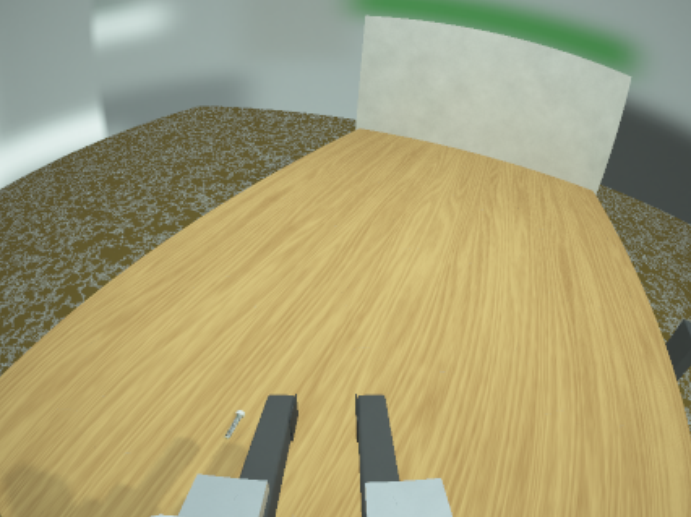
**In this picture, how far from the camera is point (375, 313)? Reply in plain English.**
The camera sees point (375, 313) at a depth of 33.8 centimeters.

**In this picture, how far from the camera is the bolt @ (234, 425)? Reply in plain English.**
The camera sees the bolt @ (234, 425) at a depth of 22.4 centimeters.

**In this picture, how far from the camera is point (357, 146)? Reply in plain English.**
The camera sees point (357, 146) at a depth of 79.3 centimeters.

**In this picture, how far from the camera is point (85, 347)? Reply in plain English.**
The camera sees point (85, 347) at a depth of 26.9 centimeters.

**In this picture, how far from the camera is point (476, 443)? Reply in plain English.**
The camera sees point (476, 443) at a depth of 22.6 centimeters.

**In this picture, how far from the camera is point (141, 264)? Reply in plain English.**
The camera sees point (141, 264) at a depth of 37.9 centimeters.

